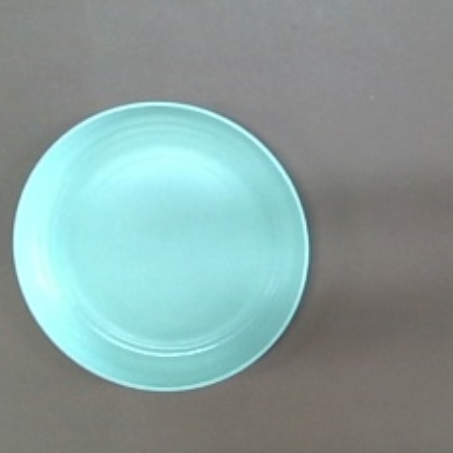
the green plate_width (cm) ... 20.2
depth at the green plate (cm) ... 52.1
